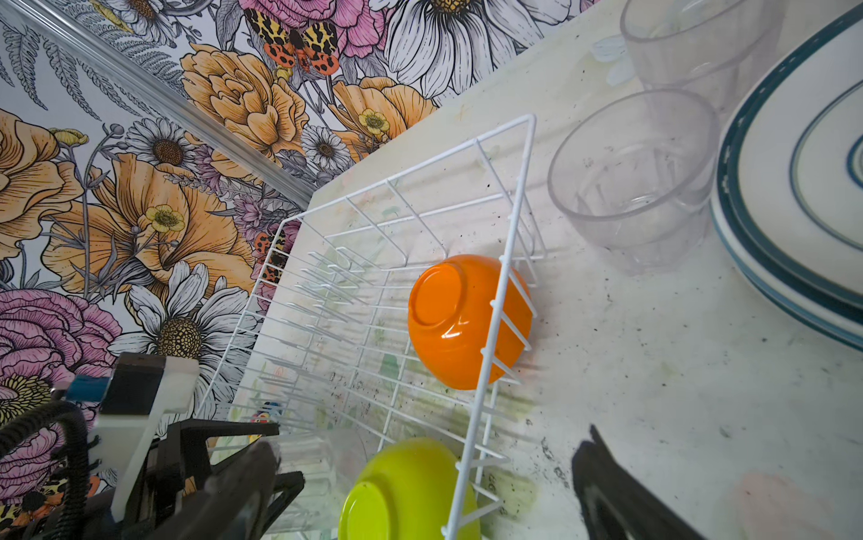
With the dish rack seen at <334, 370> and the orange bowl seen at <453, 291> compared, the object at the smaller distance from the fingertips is the orange bowl.
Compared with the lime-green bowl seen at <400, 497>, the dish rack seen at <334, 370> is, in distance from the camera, farther.
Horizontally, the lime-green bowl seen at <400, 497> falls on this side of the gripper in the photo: left
